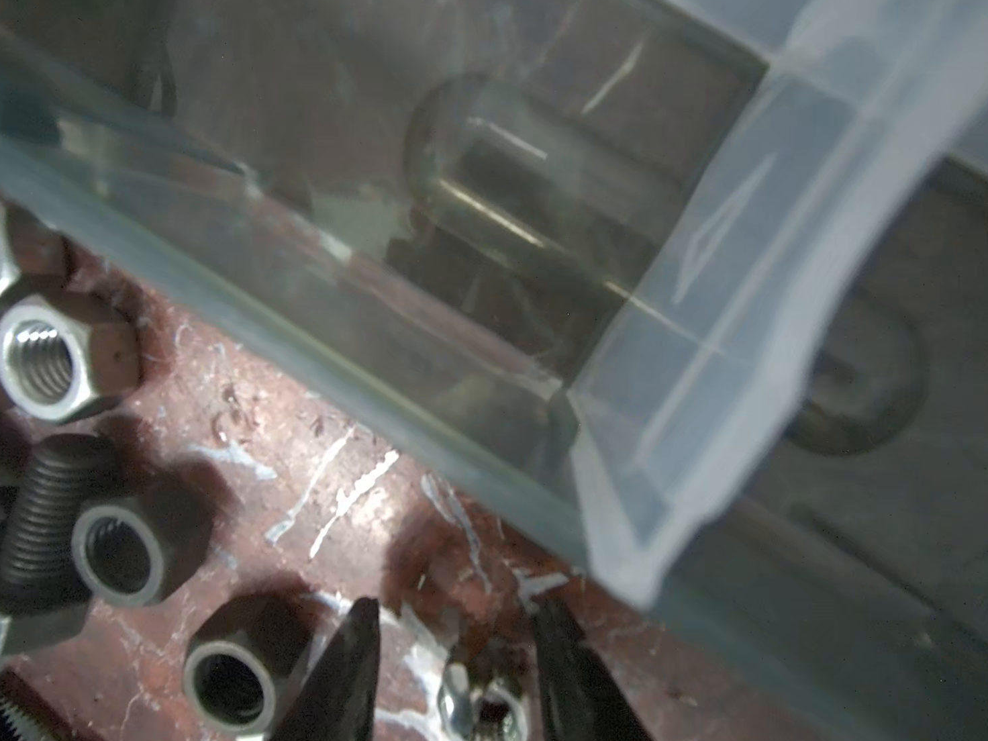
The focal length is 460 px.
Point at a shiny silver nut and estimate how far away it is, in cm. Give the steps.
Position in the image: (63, 338)
Endpoints: (57, 292), (75, 419)
Apparent span = sqrt((75 - 57)**2 + (419 - 292)**2) = 128 px
Real span ~ 2.5 cm
Depth = focal length * real span / apparent span = 460 * 2.5 / 128 = 9.0 cm
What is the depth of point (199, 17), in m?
0.088
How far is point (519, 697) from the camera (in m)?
0.097
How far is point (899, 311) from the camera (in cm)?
7.5
